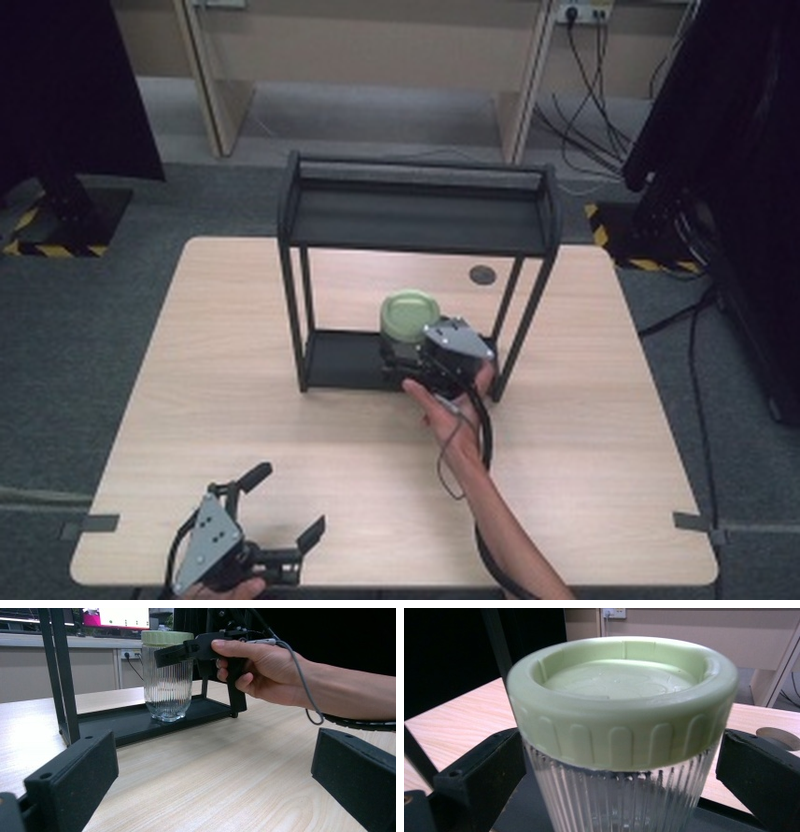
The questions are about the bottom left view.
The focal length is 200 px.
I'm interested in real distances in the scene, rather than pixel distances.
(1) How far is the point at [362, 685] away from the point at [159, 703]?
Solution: roughly 10.0 in
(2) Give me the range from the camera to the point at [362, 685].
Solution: roughly 8.5 in
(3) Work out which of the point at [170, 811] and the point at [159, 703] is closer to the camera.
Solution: the point at [170, 811]
